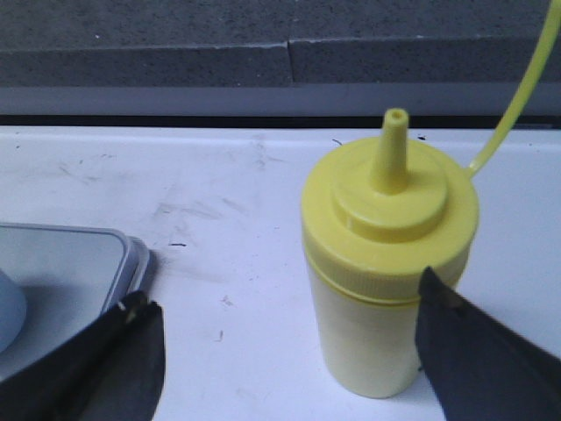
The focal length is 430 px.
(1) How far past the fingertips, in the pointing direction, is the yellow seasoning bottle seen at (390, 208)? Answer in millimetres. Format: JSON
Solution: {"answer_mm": 28}
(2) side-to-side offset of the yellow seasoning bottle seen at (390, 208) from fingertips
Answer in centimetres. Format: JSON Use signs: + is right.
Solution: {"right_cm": 3.2}
